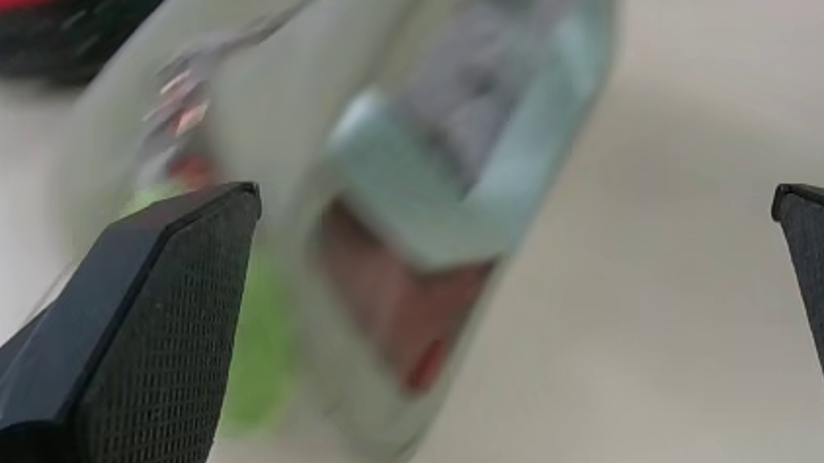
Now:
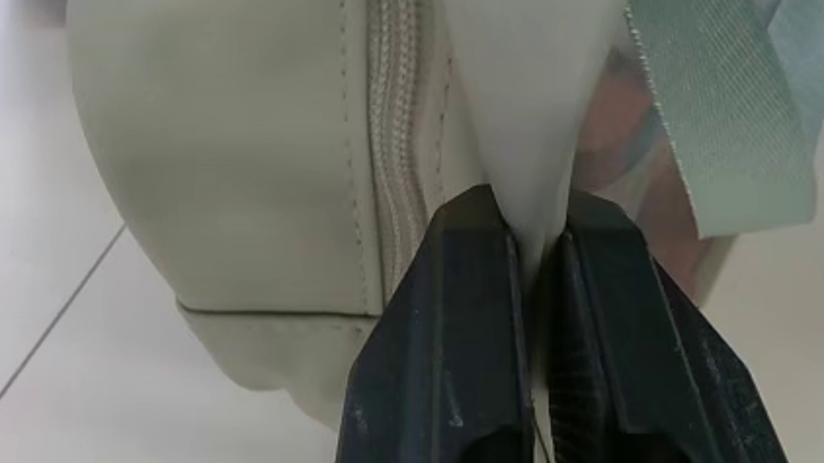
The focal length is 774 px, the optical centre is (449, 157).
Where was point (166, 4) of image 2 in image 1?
[125, 148]
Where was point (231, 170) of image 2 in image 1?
hidden
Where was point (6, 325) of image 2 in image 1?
out of view
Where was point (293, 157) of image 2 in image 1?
hidden
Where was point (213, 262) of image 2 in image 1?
hidden
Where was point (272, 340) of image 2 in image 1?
hidden
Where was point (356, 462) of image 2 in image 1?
on the gripper
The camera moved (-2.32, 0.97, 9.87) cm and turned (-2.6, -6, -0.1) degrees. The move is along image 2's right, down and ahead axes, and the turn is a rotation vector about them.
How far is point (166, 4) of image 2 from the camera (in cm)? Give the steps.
Match in image 1: (125, 148)
Lens distortion: small
Without the rotation = (125, 148) rotated by (2.6, 6, 0.1) degrees = (216, 113)
Shift in y = 113 - 4 = 109 px
Pixels from centre = 113 - 157 = -44 px
Depth = (focal length * move down - pixels from centre * move ahead) / shift = (774 * 0.97 - (-44) * 9.87) / 109 = (750.78 - (-434.28)) / 109 = 1185.06 / 109 = 10.9 cm
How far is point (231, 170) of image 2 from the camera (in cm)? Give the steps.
Match in image 1: hidden, so can't triangulate
Estimated depth ≈ 11.8 cm
